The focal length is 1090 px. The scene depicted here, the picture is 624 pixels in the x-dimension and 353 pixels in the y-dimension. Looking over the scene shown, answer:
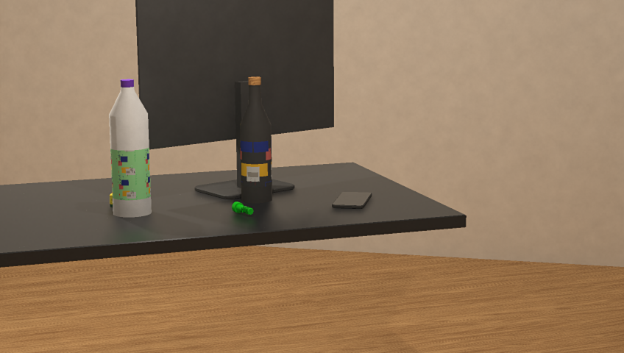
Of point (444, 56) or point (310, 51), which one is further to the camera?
point (444, 56)

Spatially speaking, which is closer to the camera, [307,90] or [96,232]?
[96,232]

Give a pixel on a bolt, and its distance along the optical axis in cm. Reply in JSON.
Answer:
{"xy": [241, 208], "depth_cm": 250.9}

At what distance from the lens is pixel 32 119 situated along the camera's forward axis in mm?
5405

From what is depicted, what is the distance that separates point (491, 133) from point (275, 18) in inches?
88.37

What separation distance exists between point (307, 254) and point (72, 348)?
151.1 cm

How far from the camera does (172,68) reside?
8.596ft

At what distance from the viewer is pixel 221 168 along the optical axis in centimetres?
519.6

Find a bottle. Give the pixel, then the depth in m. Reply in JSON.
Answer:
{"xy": [129, 154], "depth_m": 2.473}

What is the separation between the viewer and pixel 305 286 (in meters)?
4.543

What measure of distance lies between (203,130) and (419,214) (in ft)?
1.927

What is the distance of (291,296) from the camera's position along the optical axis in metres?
4.401

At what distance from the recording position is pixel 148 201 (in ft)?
8.267

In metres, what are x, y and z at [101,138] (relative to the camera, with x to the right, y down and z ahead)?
(-1.026, -0.185, 5.327)

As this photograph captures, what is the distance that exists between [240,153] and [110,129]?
331 millimetres

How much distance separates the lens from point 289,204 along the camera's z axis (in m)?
2.627

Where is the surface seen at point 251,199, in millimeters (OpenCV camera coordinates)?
(-147, 56, 2639)

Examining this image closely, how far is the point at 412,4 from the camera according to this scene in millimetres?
4825

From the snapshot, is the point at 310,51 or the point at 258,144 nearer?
the point at 258,144
